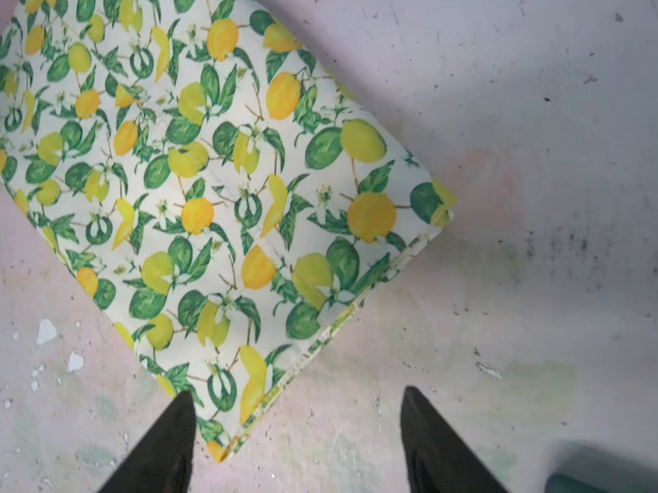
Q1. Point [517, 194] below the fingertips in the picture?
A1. no

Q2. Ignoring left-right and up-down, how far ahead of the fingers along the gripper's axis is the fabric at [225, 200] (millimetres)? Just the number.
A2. 116

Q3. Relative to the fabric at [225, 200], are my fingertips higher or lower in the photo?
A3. lower

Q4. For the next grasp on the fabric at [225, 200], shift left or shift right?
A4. left

